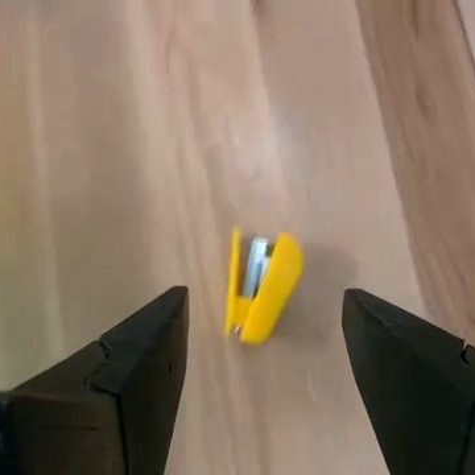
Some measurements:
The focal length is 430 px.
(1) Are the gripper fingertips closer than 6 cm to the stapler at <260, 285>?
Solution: yes
